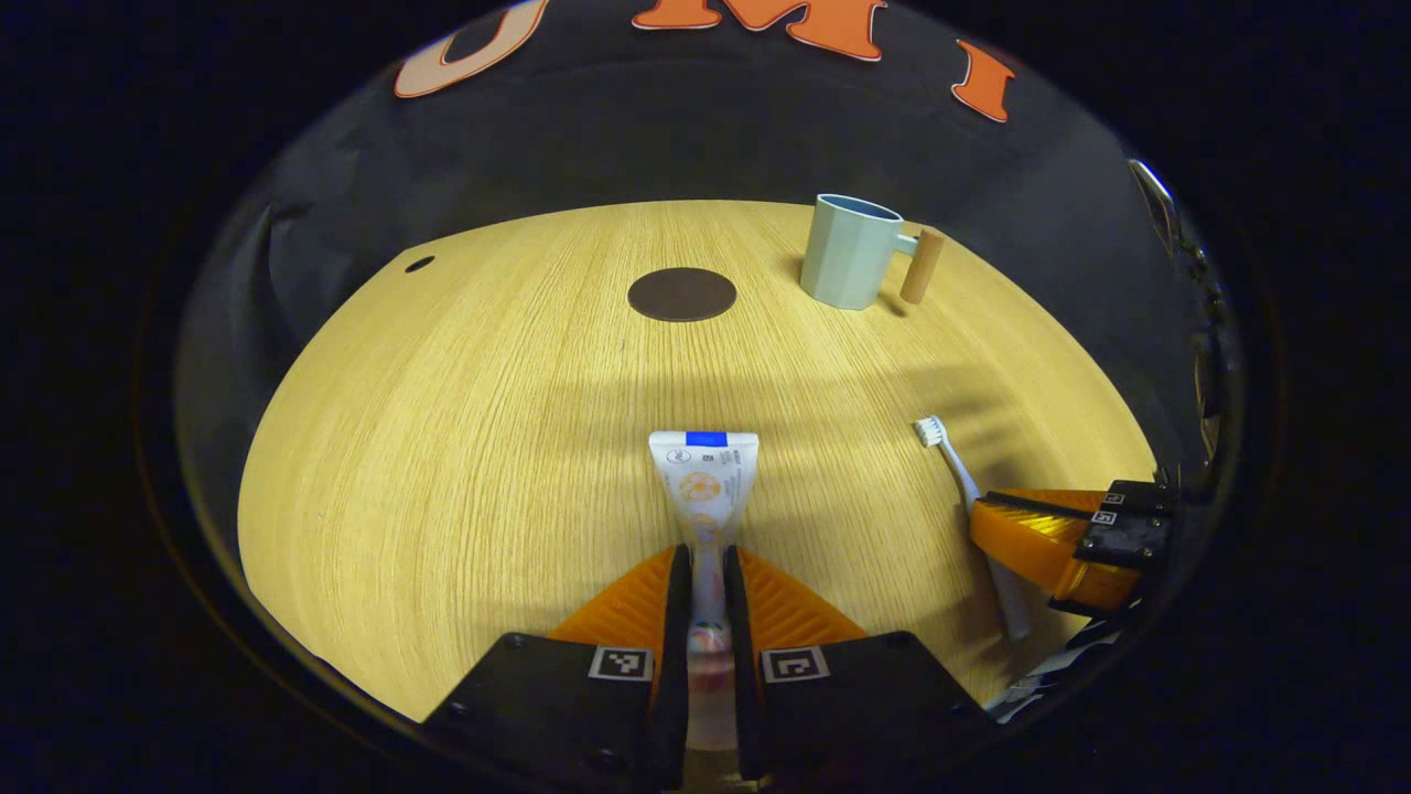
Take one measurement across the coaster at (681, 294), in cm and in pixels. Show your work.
Actual span: about 9.0 cm
Edges: (627, 295), (736, 295)
Apparent span = 736 - 627 = 109 px
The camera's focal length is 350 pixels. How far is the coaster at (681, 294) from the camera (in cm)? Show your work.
Depth = focal length * actual span / apparent span = 350 * 9.0 / 109 = 28.9 cm
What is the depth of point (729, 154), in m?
0.439
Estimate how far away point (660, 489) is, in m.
0.162
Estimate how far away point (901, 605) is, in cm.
12.1
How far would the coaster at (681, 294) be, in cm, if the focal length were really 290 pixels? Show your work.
Depth = focal length * actual span / apparent span = 290 * 9.0 / 109 = 23.9 cm
